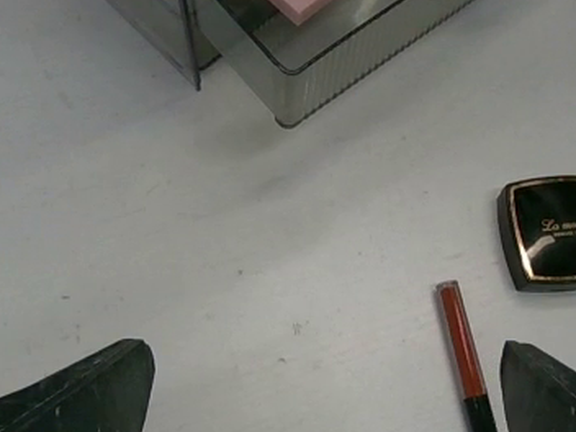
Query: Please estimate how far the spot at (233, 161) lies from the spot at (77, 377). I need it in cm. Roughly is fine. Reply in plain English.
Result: Going straight from the spot at (233, 161) to the spot at (77, 377) covers 28 cm.
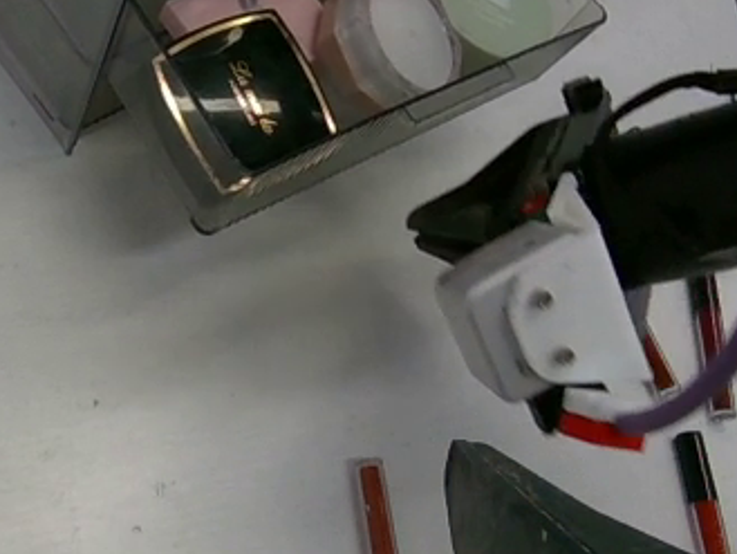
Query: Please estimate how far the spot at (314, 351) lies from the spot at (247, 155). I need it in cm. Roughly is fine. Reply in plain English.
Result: Going straight from the spot at (314, 351) to the spot at (247, 155) covers 12 cm.
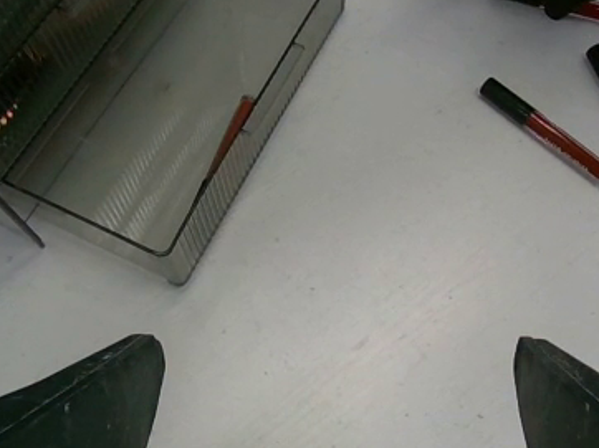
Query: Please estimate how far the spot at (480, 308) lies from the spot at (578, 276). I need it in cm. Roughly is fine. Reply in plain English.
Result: Going straight from the spot at (480, 308) to the spot at (578, 276) covers 7 cm.
